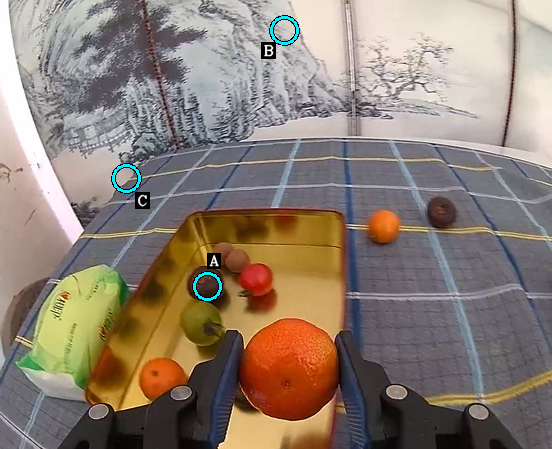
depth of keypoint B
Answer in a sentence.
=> In camera coordinates, keypoint B has a depth of 58.6 cm.
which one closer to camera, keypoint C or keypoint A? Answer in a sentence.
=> In this photo, of keypoint C and keypoint A, the one closer to the camera is keypoint A.
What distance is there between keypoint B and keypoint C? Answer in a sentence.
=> Measured in 3D, the distance from keypoint B to keypoint C is 62.0 cm.
